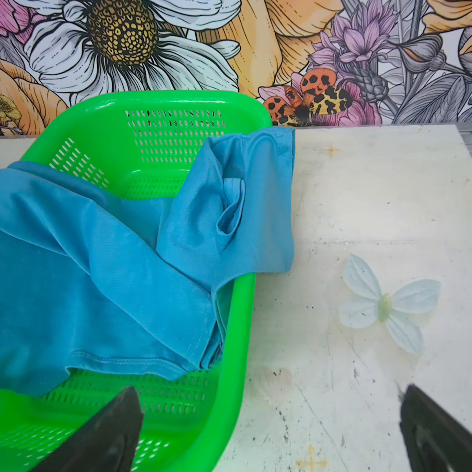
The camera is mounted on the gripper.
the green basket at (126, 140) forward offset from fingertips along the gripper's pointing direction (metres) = 0.336
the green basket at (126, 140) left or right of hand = left
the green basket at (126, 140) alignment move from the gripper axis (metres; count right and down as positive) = -0.197, -0.049
